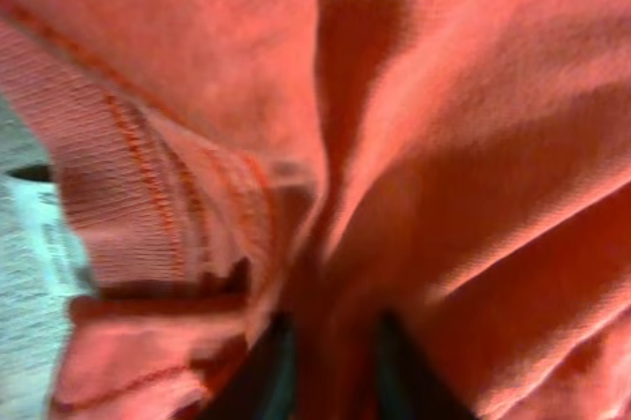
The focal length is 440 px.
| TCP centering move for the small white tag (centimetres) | left: 5.9; up: 1.8 |
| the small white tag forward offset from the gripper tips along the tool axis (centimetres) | 0.6 |
